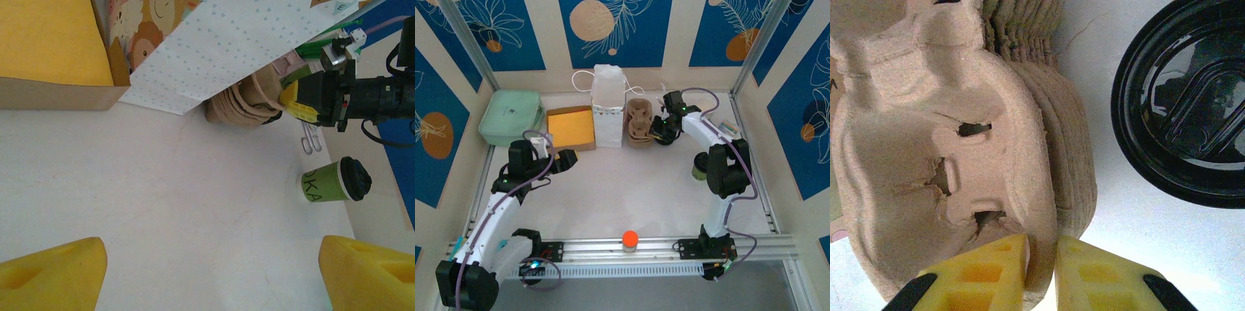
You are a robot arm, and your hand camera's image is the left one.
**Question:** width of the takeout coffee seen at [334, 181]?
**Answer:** 7.5 centimetres.

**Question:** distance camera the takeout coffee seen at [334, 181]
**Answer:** 48.3 centimetres.

